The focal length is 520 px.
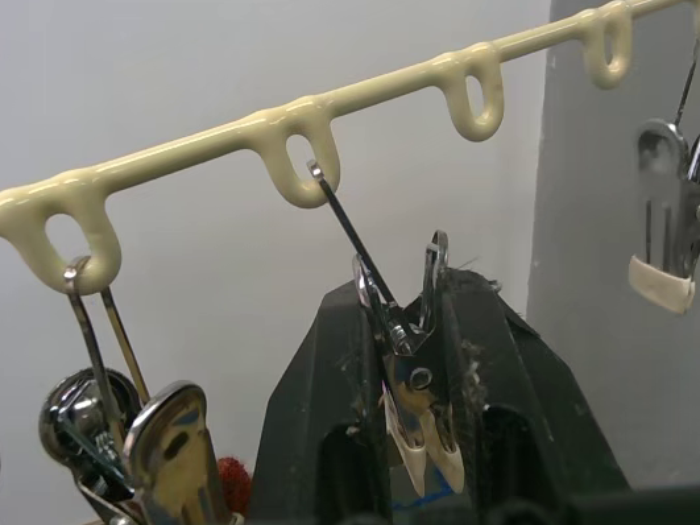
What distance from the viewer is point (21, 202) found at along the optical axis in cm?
9.9

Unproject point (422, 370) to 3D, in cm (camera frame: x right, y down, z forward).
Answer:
(1.3, 1.9, 9.3)

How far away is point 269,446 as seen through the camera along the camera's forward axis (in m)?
0.07

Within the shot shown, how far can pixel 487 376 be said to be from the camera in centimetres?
6.7

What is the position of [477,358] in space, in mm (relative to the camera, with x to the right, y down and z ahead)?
(17, 13, 70)

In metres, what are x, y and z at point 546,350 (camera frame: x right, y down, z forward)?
(0.029, 0.013, 0.075)

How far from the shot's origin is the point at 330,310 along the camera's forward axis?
0.09 meters

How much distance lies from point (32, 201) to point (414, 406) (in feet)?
0.27

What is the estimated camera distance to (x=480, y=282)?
0.290 ft

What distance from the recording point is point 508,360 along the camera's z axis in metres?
0.07

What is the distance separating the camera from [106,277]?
0.369ft

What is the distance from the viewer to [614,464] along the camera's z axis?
0.06m

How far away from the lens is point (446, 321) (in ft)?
0.26
